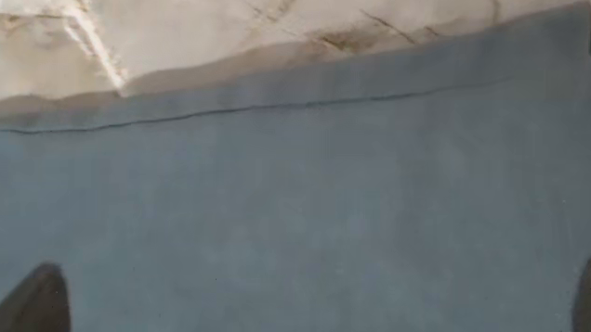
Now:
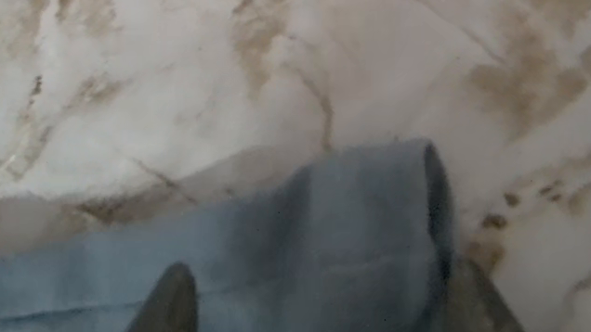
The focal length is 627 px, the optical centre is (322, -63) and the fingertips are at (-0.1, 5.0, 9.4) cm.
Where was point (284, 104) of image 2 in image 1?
out of view
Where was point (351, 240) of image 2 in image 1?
[539, 56]
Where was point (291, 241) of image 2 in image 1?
[494, 57]
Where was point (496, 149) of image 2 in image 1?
out of view
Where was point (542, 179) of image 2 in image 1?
out of view
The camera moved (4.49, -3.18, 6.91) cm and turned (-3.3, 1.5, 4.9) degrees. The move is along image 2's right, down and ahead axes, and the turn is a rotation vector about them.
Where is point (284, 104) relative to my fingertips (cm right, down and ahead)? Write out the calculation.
Match in image 1: out of view, so can't triangulate
Estimated depth ≈ 11.6 cm
Right of the camera ≈ -0.7 cm
Down from the camera ≈ 2.9 cm
From the fingertips = (right, down, depth) − fingertips = (-0.7, 2.9, 11.6) − (-0.1, 5.0, 9.4) = (-0.6, -2.1, 2.2) cm
If I closed now, would that point be between the fingertips? no
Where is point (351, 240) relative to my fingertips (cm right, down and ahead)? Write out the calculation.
Match in image 1: (539, 56)
Lens distortion: small
Corrected for the turn = (539, 56) rotated by (3.3, -1.5, -4.9) degrees = (527, 0)
Disparity in y = 0 − 240 = -240 px
Pixels from centre = 0 − (-63) = 63 px
Depth = (focal length × move down − pixels from centre × move ahead) / disparity = (627 × (-3.18) − 63 × 6.91) / (-240) = (-1993.86 − 435.33) / (-240) = -2429.19 / (-240) = 10.1 cm
Right of the camera ≈ 0.5 cm
Down from the camera ≈ 4.6 cm
From the fingertips = (right, down, depth) − fingertips = (0.5, 4.6, 10.1) − (-0.1, 5.0, 9.4) = (0.6, -0.4, 0.7) cm
If I closed now, would that point be between the fingertips? maybe
